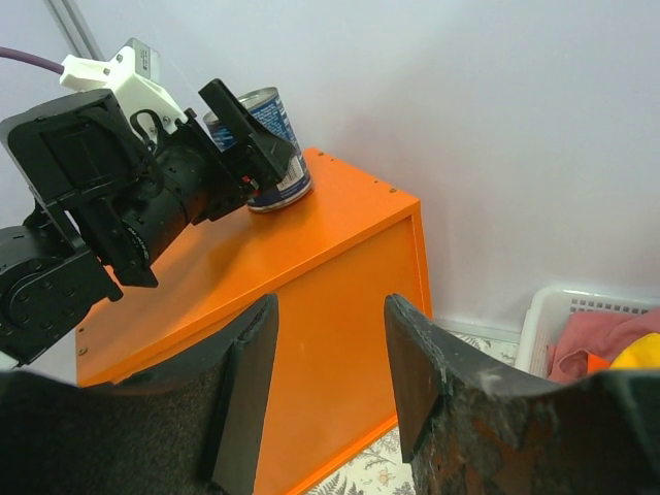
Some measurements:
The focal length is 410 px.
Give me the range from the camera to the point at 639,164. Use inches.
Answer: around 17.8 in
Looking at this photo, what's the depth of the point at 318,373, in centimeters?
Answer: around 45.4 cm
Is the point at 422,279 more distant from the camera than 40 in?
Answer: no
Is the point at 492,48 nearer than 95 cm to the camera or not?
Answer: yes
